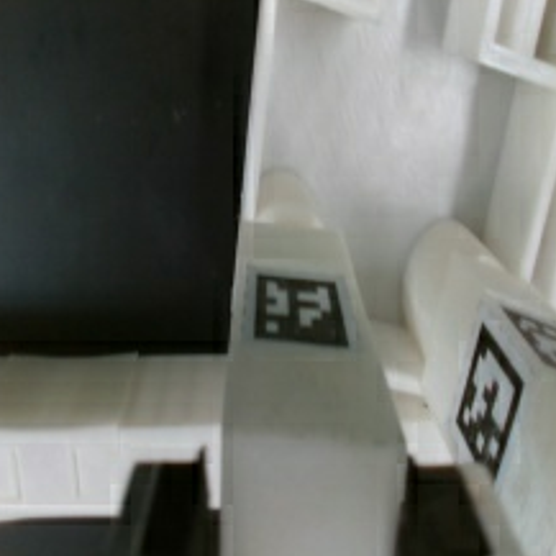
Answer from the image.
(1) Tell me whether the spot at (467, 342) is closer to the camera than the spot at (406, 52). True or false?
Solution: true
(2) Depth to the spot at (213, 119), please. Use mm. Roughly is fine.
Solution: 147 mm
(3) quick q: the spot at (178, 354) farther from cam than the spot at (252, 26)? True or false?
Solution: true
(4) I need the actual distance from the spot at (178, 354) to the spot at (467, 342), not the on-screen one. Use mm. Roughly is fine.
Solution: 106 mm
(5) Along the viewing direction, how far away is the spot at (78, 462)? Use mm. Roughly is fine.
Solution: 136 mm
